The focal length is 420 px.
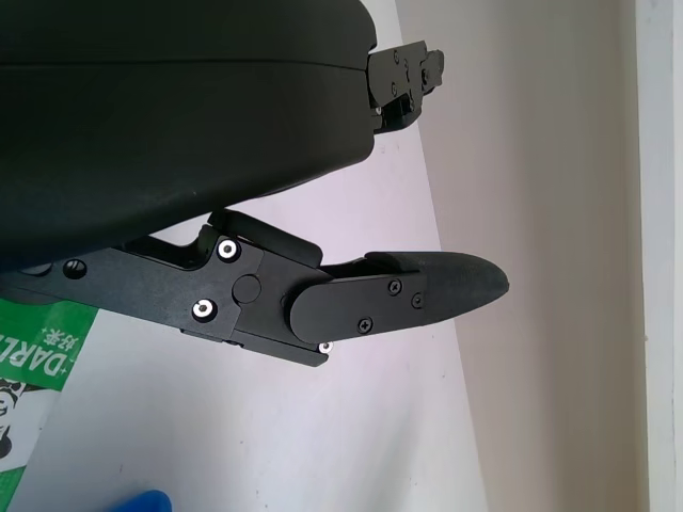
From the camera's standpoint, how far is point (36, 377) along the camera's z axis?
11.3 cm

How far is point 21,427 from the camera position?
0.111m

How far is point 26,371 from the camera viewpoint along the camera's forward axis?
4.36 inches

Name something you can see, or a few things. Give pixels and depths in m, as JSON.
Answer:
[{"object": "box", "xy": [32, 404], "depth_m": 0.113}]
